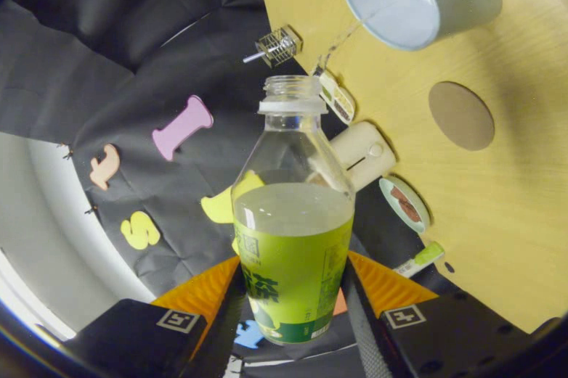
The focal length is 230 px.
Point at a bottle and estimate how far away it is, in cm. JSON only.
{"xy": [293, 194], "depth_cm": 9.3}
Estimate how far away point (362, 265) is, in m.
0.110
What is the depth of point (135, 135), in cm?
86.4
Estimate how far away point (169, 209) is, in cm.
88.8
